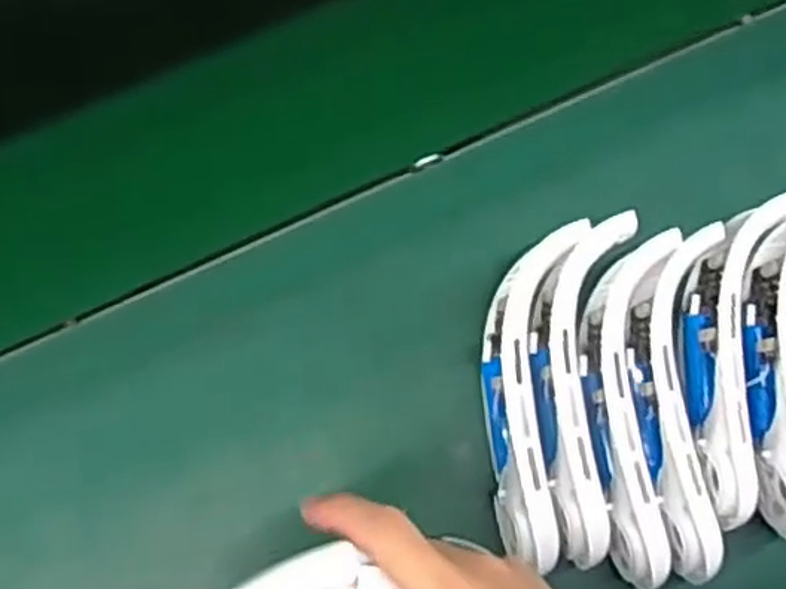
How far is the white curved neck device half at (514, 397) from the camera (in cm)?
52.0
